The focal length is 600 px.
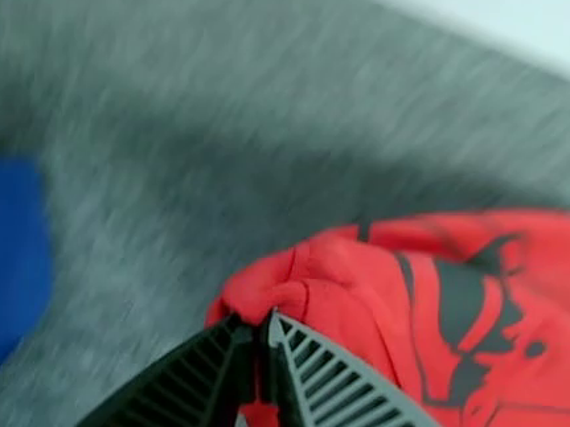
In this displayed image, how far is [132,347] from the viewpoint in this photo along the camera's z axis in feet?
0.987

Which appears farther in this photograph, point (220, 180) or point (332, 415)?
point (220, 180)

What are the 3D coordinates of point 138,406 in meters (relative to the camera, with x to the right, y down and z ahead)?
(-0.024, 0.032, 0.099)

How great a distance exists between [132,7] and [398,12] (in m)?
0.161

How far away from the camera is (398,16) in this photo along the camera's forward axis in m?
0.369

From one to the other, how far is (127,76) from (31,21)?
67mm

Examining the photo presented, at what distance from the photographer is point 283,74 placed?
0.357 meters

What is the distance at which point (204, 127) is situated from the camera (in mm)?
345

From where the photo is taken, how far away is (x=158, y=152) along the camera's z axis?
1.110ft

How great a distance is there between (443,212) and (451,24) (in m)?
0.118

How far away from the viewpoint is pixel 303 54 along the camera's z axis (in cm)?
36.1

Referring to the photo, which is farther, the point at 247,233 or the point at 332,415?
the point at 247,233

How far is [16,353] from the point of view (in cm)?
29.8

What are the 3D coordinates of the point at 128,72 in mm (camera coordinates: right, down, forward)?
(-91, -83, 354)

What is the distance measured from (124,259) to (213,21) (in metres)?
0.155

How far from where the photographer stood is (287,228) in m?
0.328

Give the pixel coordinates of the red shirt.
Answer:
[459,343]
